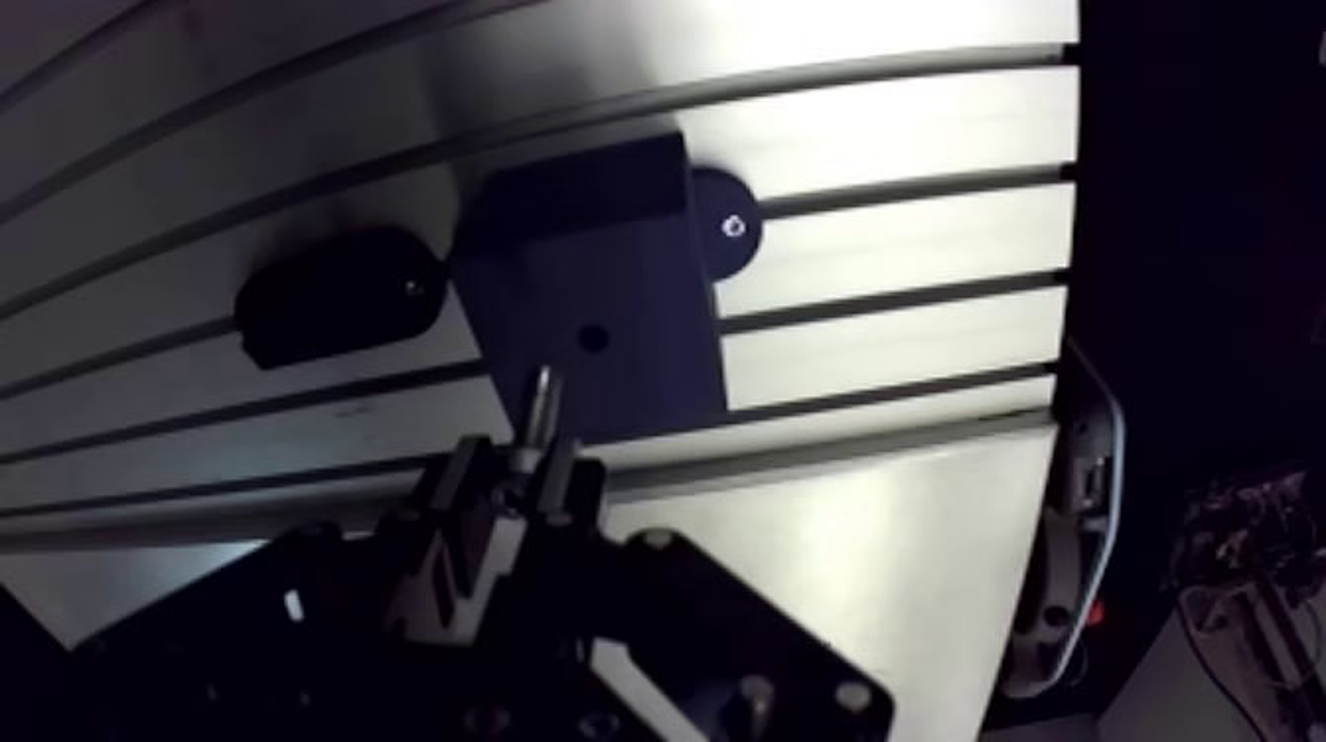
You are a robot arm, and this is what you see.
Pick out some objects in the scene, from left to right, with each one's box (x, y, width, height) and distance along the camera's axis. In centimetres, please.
- black plastic part: [235, 227, 211, 142], 29.0 cm
- dark blue block: [452, 134, 274, 308], 22.1 cm
- black plastic part: [693, 168, 71, 114], 27.3 cm

